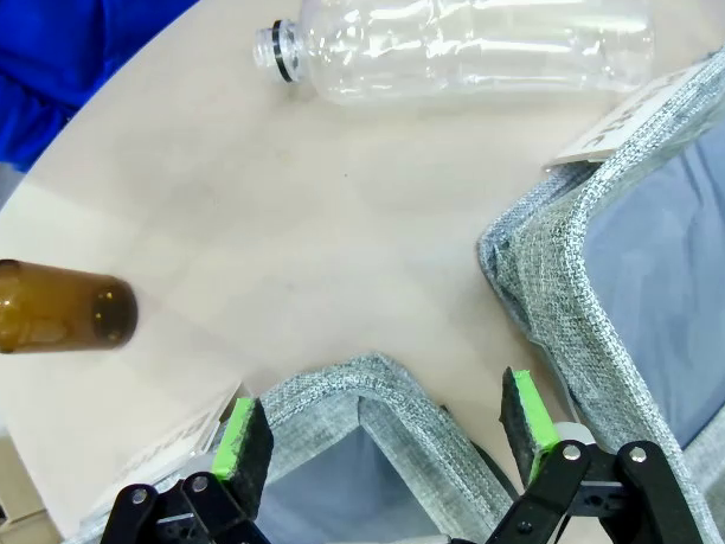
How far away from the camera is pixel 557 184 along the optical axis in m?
0.24

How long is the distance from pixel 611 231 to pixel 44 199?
1.463 ft

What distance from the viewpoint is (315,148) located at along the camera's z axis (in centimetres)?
26.6

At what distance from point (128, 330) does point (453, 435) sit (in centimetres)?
22.8

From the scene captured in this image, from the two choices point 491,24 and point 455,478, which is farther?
point 491,24

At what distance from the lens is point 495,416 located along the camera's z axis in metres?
0.23

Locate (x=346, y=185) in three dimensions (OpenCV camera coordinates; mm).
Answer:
(-10, -53, 260)

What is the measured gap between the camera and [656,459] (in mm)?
78

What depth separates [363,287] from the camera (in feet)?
0.83

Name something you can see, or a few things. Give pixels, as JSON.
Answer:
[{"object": "clear bottle", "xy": [479, 43]}]

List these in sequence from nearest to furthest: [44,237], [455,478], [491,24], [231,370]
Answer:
[455,478], [491,24], [231,370], [44,237]

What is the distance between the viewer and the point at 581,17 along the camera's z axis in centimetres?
21.3

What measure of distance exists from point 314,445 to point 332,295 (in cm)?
9.1

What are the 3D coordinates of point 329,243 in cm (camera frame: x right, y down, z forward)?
(-2.0, -1.7, 25.8)

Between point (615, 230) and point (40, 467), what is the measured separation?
495 millimetres

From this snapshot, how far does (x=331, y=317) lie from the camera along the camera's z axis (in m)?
0.25

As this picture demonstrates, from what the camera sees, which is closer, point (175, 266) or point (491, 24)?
point (491, 24)

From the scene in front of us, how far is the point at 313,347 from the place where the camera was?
0.833 feet
